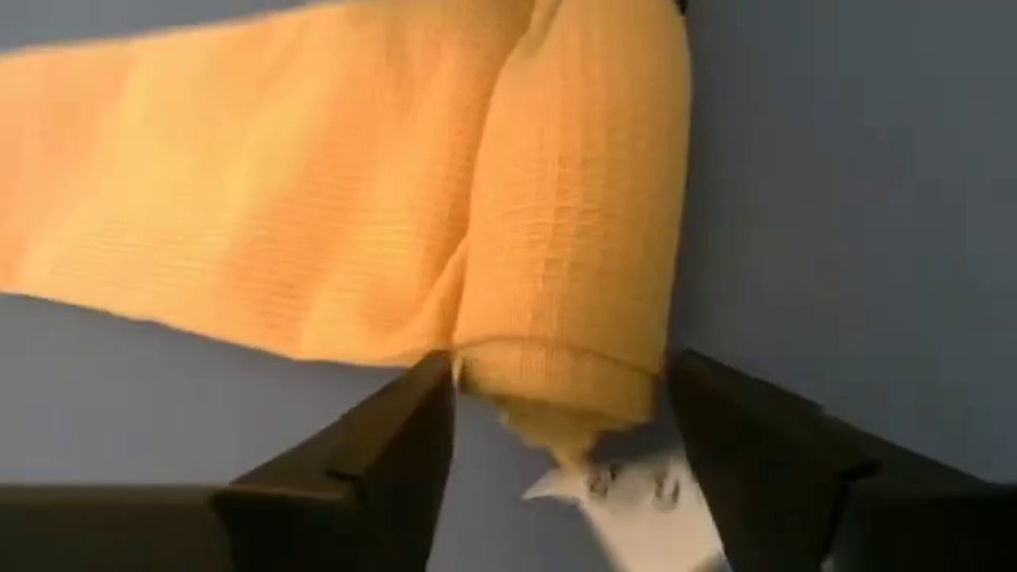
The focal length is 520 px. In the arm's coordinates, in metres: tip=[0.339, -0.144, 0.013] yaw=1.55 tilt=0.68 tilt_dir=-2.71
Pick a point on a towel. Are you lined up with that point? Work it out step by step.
Towel: at (361, 181)
Where the gripper would land if it went straight down: (560, 382)
Offset right in the picture ≈ -0.061 m
Offset up in the picture ≈ 0.062 m
Picture right, in the arm's axes = (cos(yaw), sin(yaw)) = (cos(1.55), sin(1.55)) = (0.021, 1.000)
Picture up, in the arm's axes = (-sin(yaw), cos(yaw)) = (-1.000, 0.021)
Move = offset right × picture right + offset up × picture up = -0.061 × (0.021, 1.000) + 0.062 × (-1.000, 0.021) = (-0.063, -0.060) m
New position = tip + move = (0.339, -0.144) + (-0.063, -0.060) = (0.276, -0.204) m
Length of the move = √((-0.063)² + (-0.060)²) = 0.087 m
Lined up (within 0.02 m)? 0.087 ≥ 0.02, so no
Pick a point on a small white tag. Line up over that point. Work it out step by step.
Small white tag: at (641, 501)
Where the gripper would land if it went straight down: (560, 382)
Offset right in the picture ≈ 0.013 m
Offset up in the picture ≈ -0.028 m
Picture right, in the arm's axes = (cos(yaw), sin(yaw)) = (cos(1.55), sin(1.55)) = (0.021, 1.000)
Picture up, in the arm's axes = (-sin(yaw), cos(yaw)) = (-1.000, 0.021)
Move = offset right × picture right + offset up × picture up = 0.013 × (0.021, 1.000) + (-0.028) × (-1.000, 0.021) = (0.028, 0.012) m
New position = tip + move = (0.339, -0.144) + (0.028, 0.012) = (0.367, -0.132) m
Length of the move = √(0.028² + 0.012²) = 0.030 m
Already lined up (within 0.02 m)? 0.030 ≥ 0.02, so no
